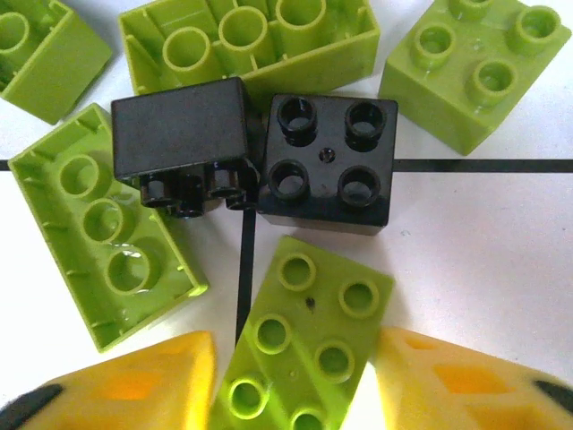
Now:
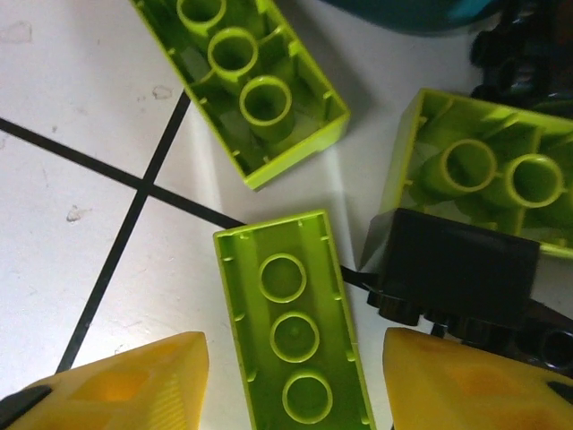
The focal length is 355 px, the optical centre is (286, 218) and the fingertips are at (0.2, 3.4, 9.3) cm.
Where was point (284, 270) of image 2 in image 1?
[82, 170]
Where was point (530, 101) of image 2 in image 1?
out of view
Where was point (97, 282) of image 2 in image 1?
out of view
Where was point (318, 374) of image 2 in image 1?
[131, 248]
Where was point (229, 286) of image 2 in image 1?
[33, 201]
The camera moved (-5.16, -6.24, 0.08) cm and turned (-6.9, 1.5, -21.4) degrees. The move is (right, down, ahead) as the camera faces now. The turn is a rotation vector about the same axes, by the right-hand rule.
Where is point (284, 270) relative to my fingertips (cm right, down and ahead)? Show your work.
In image 1: (82, 170)
Lens distortion: small
With the camera's turn undone = (82, 170) rotated by (6.9, -1.5, 21.4) degrees = (103, 48)
Parallax in y = 48 - 270 = -222 px
Pixels from centre = 48 - 218 = -170 px
Depth = (focal length * move down - pixels from centre * move ahead) / parallax = (355 * (-6.24) - (-170) * 0.08) / (-222) = (-2215.2 - (-13.6)) / (-222) = -2201.6 / (-222) = 9.9 cm
Right of the camera = (x - centre x) * depth / focal length = (284 - 286) * 9.9 / 355 = -0.1 cm
Down from the camera = (y - centre y) * depth / focal length = (270 - 218) * 9.9 / 355 = 1.5 cm
From the fingertips = (right, down, depth) - fingertips = (-0.1, 1.5, 9.9) - (0.2, 3.4, 9.3) = (-0.3, -1.9, 0.6) cm
Would closing now pinch that exact spot? maybe
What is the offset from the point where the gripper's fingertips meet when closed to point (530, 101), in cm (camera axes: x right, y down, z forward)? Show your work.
In image 1: out of view, so can't triangulate
Depth by eye ≈ 8.3 cm
Right of the camera = (x - centre x) * depth / focal length = (530 - 286) * 8.3 / 355 = 5.7 cm
Down from the camera = (y - centre y) * depth / focal length = (101 - 218) * 8.3 / 355 = -2.7 cm
From the fingertips = (right, down, depth) - fingertips = (5.7, -2.7, 8.3) - (0.2, 3.4, 9.3) = (5.5, -6.1, -1.0) cm
Would closing now pinch that exact spot? no
